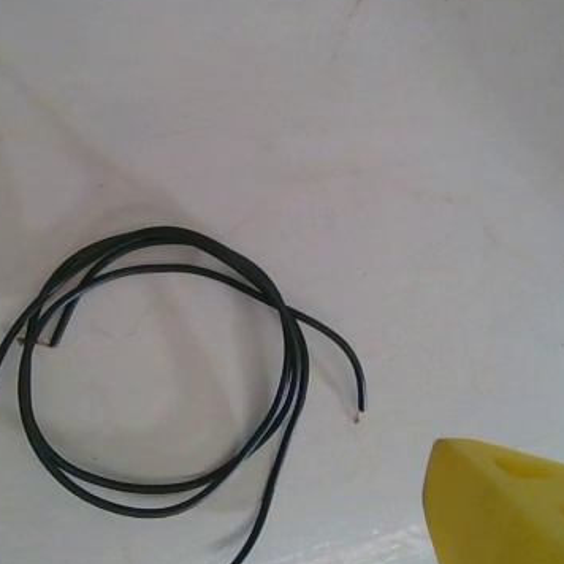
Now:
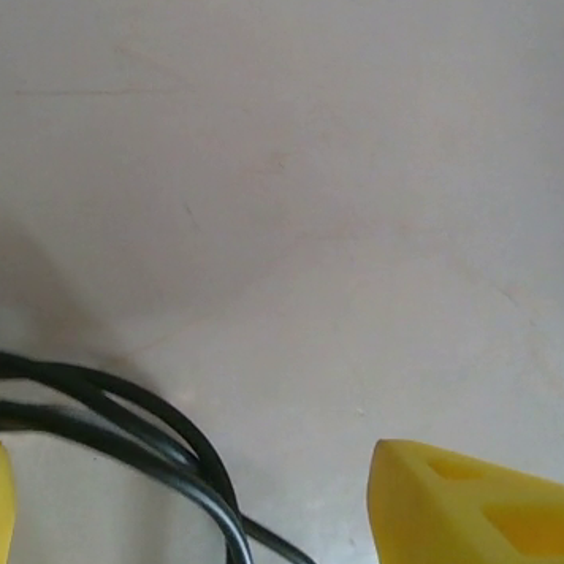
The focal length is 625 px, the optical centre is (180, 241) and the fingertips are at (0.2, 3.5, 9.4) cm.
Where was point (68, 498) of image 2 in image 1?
[205, 305]
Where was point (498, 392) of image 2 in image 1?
[472, 261]
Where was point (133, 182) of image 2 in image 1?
[205, 164]
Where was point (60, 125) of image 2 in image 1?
[171, 147]
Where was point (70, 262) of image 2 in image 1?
[185, 199]
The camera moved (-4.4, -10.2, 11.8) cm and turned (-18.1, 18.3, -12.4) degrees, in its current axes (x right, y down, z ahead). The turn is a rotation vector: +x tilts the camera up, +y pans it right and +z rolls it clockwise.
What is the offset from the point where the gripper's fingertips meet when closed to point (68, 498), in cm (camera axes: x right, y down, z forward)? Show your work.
Same point in image 1: (205, 305)
Lens distortion: small
Without the rotation = (205, 305) rotated by (18.1, -18.3, 12.4) degrees = (6, 85)
Parallax in y = 85 - 498 = -413 px
Pixels from centre = 85 - 241 = -156 px
Depth = (focal length * move down - pixels from centre * move ahead) / parallax = (625 * (-10.2) - (-156) * 11.8) / (-413) = (-6375 - (-1840.8)) / (-413) = -4534.2 / (-413) = 11.0 cm
Right of the camera = (x - centre x) * depth / focal length = (68 - 180) * 11.0 / 625 = -2.0 cm
Down from the camera = (y - centre y) * depth / focal length = (498 - 241) * 11.0 / 625 = 4.5 cm
Offset = (right, down, depth) - fingertips = (-2.0, 4.5, 11.0) - (0.2, 3.5, 9.4) = (-2.2, 1.0, 1.6) cm
Would the fingertips close on that exact spot? maybe
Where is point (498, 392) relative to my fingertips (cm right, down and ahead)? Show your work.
Same point in image 1: (472, 261)
Lens distortion: small
Without the rotation = (472, 261) rotated by (18.1, -18.3, 12.4) degrees = (269, 105)
Parallax in y = 105 - 392 = -287 px
Pixels from centre = 105 - 241 = -136 px
Depth = (focal length * move down - pixels from centre * move ahead) / parallax = (625 * (-10.2) - (-136) * 11.8) / (-287) = (-6375 - (-1604.8)) / (-287) = -4770.2 / (-287) = 16.6 cm
Right of the camera = (x - centre x) * depth / focal length = (498 - 180) * 16.6 / 625 = 8.4 cm
Down from the camera = (y - centre y) * depth / focal length = (392 - 241) * 16.6 / 625 = 4.0 cm
Offset = (right, down, depth) - fingertips = (8.4, 4.0, 16.6) - (0.2, 3.5, 9.4) = (8.2, 0.5, 7.2) cm
Would the fingertips close on that exact spot? no
